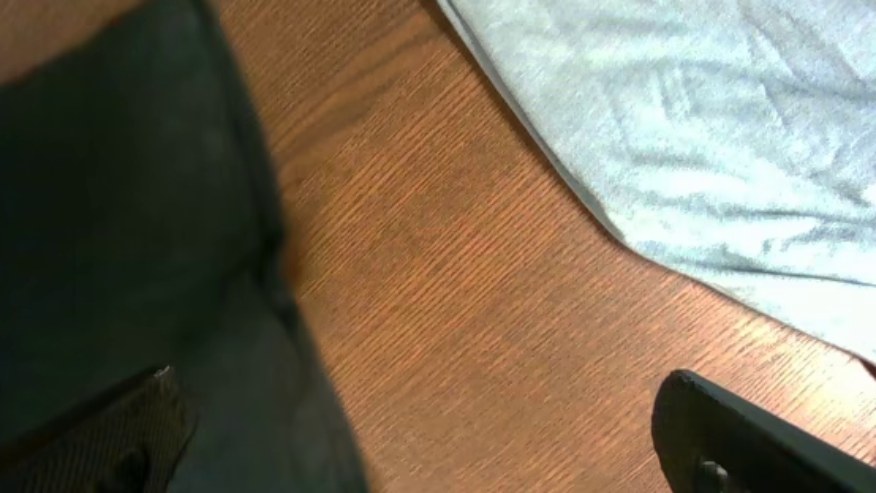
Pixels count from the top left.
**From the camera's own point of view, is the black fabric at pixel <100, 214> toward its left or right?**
left

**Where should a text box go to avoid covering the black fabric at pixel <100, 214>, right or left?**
right

